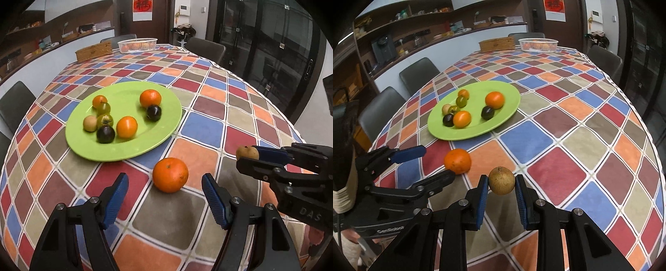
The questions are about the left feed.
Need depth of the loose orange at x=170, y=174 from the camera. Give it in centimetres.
12.6 centimetres
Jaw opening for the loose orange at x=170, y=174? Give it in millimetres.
39 millimetres
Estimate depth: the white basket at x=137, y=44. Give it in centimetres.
56.2 centimetres
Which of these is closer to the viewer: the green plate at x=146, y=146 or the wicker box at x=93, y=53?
the green plate
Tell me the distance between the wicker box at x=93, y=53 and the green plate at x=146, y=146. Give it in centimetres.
84.4 centimetres
